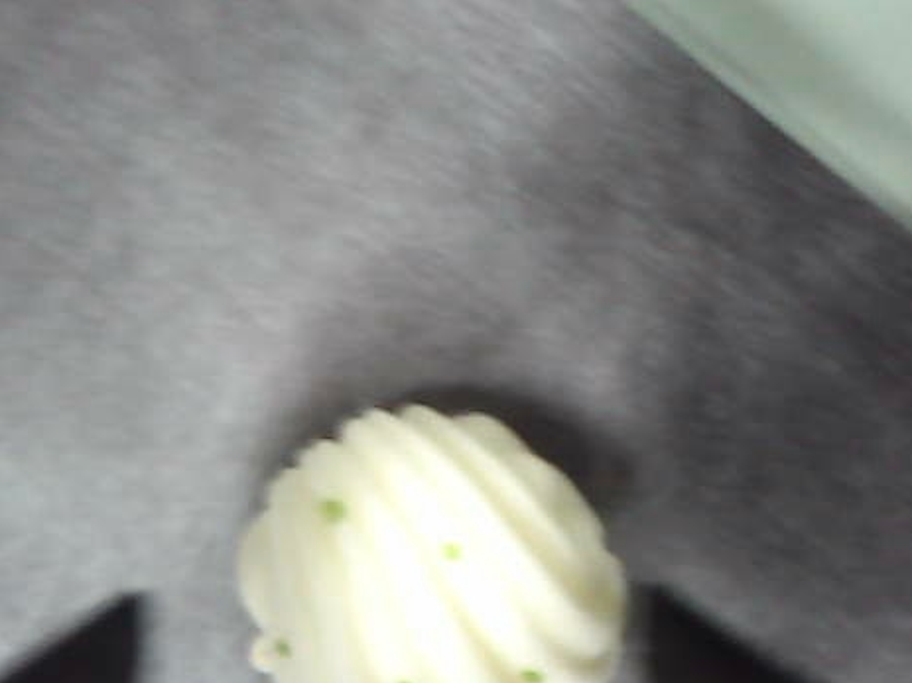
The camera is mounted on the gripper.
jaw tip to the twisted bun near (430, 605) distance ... 1 centimetre
